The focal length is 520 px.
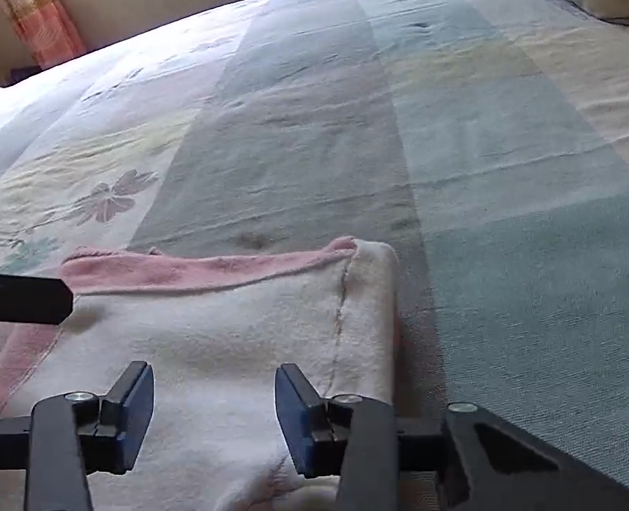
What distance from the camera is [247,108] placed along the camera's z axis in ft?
2.004

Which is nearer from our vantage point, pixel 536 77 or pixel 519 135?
pixel 519 135

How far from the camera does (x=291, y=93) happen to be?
614mm

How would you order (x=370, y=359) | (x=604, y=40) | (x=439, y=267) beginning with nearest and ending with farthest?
1. (x=370, y=359)
2. (x=439, y=267)
3. (x=604, y=40)

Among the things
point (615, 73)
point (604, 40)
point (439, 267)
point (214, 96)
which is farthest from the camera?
point (214, 96)

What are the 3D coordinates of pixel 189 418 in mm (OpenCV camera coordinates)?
(-48, 64, 193)

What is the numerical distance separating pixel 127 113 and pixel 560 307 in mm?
704

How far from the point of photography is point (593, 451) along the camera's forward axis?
0.195m

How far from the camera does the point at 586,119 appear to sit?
40.7 cm

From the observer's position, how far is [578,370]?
23.0 cm

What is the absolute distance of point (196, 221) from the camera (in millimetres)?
437

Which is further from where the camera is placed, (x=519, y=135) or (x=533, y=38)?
(x=533, y=38)

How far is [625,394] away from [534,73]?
0.399 metres

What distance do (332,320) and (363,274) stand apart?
3.1 cm

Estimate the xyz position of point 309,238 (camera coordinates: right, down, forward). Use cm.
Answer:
(-0.4, -1.2, 37.2)

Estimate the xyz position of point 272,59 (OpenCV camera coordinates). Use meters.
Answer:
(-0.058, -0.305, 0.765)

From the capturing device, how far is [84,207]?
52.1cm

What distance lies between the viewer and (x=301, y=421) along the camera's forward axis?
0.111 m

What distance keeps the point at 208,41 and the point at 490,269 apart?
95.8 centimetres

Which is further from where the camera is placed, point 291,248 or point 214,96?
point 214,96

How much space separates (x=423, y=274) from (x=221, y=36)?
92.3 cm

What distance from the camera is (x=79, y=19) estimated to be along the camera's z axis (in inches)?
94.28

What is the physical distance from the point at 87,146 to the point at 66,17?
7.146 ft
